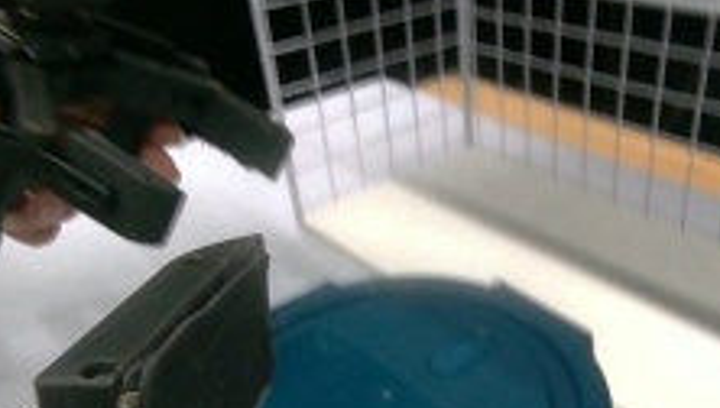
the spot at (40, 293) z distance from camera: 454 mm
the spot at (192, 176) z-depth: 577 mm
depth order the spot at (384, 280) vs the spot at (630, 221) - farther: The spot at (630, 221)
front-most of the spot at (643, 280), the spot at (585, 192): The spot at (643, 280)
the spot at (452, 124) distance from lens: 613 mm
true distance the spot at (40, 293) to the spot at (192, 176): 157 mm
